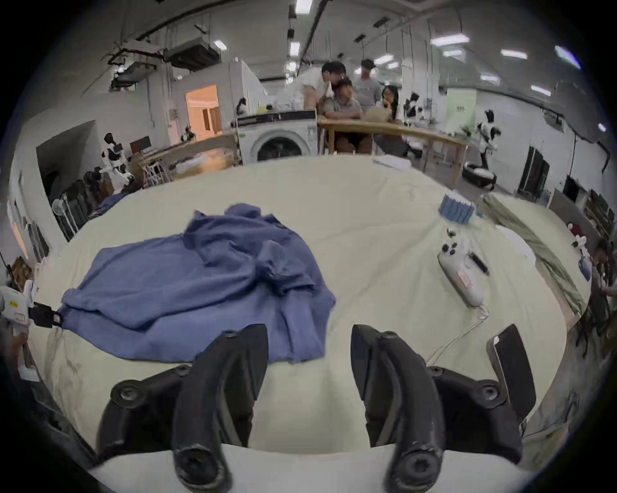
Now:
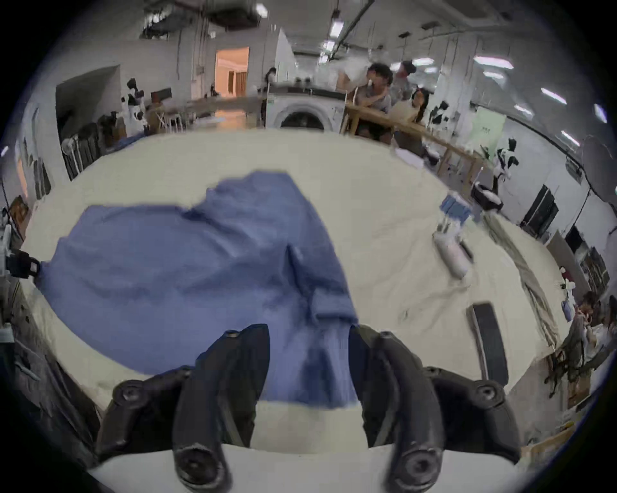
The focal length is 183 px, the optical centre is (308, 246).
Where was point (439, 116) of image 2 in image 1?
[412, 108]
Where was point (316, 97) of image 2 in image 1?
[287, 120]
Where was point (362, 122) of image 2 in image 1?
[339, 134]
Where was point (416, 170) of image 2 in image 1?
[401, 172]
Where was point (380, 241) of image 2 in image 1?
[377, 289]
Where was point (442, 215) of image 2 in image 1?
[443, 220]
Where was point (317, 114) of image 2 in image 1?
[292, 137]
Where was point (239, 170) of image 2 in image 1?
hidden
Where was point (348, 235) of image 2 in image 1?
[337, 292]
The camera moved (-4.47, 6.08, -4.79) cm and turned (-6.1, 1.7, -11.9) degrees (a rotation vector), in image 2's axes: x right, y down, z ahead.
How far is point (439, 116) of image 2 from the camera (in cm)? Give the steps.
Match in image 1: (412, 108)
Lens distortion: too large to triangulate
Depth ≈ 246.5 cm
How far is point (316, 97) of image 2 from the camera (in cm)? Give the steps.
Match in image 1: (287, 120)
Lens distortion: too large to triangulate
Depth ≈ 103.3 cm
